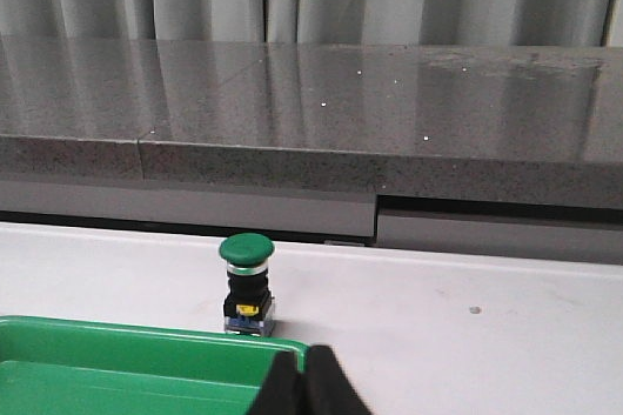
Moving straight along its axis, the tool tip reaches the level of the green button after 27.0 cm.
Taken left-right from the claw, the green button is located 3.9 cm to the left.
